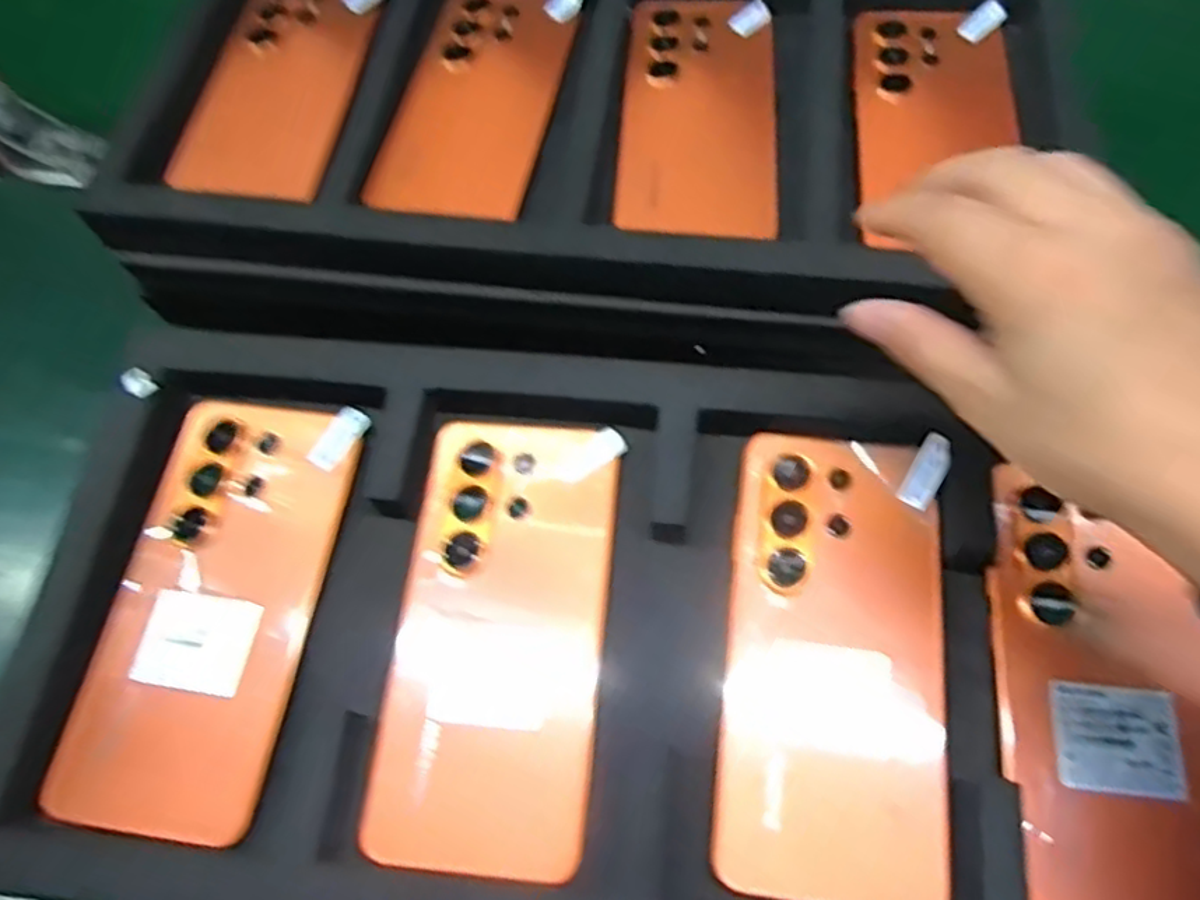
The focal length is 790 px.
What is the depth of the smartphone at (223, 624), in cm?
31.7
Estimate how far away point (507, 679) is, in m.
0.30
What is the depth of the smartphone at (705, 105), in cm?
41.6
